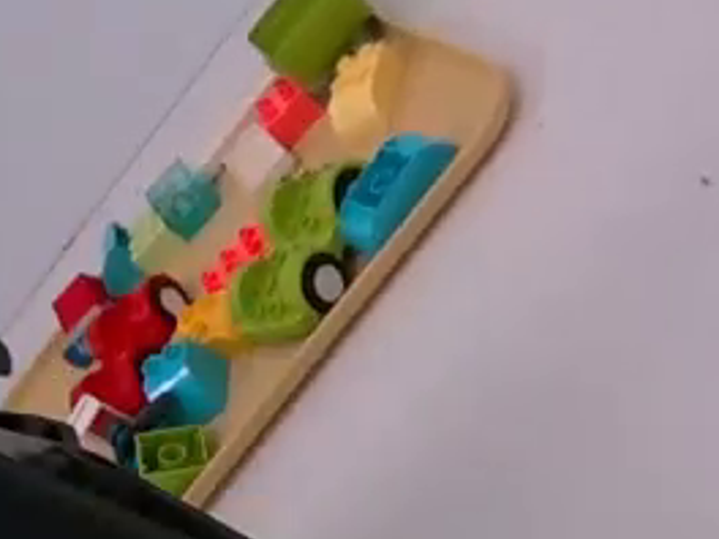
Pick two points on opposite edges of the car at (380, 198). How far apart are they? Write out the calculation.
Physical span ≈ 6.0 cm
Opposite edges: (346, 242), (429, 137)
Span in the image = √((429 - 346)² + (242 - 137)²) = 134 px
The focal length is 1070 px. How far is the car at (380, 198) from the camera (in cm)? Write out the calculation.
Depth = focal length × physical span / span in the image = 1070 × 6.0 / 134 = 47.9 cm
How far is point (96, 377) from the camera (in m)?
0.57
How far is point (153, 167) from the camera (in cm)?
78.0
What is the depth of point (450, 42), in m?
0.54
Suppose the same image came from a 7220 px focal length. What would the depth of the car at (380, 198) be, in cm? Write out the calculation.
Depth = focal length × physical span / span in the image = 7220 × 6.0 / 134 = 323.3 cm
